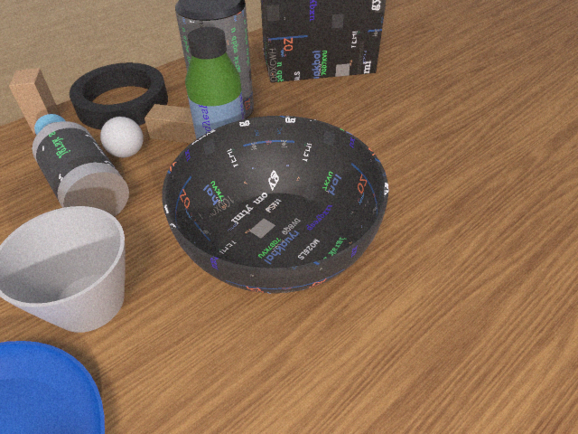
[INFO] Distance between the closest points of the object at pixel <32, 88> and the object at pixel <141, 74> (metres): 0.017
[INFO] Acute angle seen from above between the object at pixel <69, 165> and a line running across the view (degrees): 53
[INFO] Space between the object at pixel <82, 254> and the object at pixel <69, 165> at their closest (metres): 0.037
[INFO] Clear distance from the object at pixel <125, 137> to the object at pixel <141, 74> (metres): 0.023
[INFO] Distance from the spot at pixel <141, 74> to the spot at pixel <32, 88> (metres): 0.124
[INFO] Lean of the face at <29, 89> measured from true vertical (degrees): 1
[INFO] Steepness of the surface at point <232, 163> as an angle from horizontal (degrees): 63
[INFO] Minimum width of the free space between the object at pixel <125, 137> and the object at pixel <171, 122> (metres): 0.010
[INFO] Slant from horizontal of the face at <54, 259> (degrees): 74
